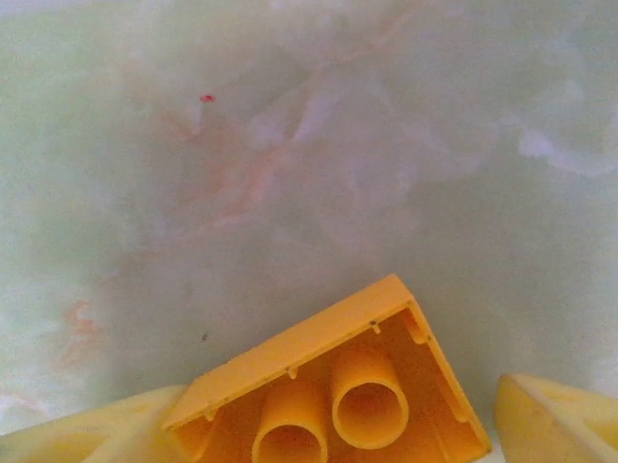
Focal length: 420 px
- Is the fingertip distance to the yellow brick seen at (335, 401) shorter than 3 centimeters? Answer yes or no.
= Yes.
